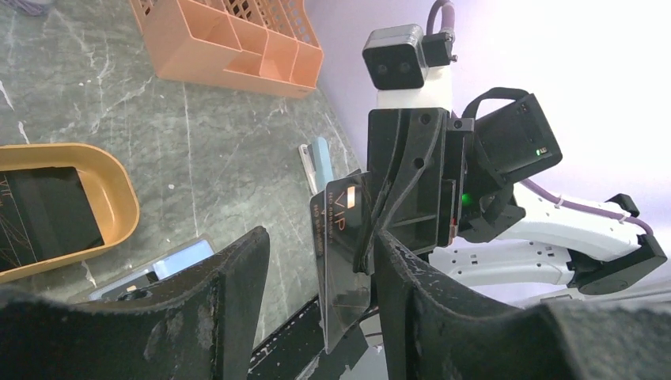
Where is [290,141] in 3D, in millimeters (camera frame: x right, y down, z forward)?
(-83, -95, 639)

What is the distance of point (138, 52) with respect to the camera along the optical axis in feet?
1.480

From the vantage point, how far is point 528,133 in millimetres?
287

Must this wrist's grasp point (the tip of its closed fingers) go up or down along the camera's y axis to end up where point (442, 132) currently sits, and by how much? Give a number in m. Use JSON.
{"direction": "up", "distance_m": 0.059}

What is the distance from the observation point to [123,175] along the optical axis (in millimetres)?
333

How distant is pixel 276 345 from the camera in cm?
44.4

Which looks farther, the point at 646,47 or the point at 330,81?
the point at 330,81

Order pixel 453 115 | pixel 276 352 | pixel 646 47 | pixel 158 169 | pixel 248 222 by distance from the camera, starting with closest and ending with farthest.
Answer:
pixel 453 115 → pixel 158 169 → pixel 276 352 → pixel 248 222 → pixel 646 47

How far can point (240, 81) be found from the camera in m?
0.557

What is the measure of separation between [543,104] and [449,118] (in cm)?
53.3

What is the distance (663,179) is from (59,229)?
872 mm

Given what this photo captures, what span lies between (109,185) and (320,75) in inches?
25.27

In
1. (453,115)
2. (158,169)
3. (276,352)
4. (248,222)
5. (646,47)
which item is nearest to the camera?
(453,115)

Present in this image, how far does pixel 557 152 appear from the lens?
288 mm

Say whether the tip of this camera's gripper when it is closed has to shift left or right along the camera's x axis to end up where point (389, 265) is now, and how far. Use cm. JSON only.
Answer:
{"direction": "right", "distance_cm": 2.3}

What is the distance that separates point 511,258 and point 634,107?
0.375 m

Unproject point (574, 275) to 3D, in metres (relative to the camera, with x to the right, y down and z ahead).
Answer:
(0.329, 0.114, 0.462)

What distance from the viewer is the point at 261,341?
431mm

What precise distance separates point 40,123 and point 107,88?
3.48 inches

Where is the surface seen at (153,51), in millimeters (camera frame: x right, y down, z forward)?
(-245, -190, 457)

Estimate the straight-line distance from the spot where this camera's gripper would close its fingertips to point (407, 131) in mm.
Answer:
127

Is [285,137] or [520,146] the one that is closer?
[520,146]

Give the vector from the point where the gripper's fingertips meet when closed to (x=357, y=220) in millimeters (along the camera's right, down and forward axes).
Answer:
(19, -2, 39)

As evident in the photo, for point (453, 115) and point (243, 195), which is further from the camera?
point (243, 195)

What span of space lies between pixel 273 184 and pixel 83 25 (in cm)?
31.4

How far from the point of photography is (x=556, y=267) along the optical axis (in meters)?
0.464

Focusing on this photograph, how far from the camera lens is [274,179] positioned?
567mm
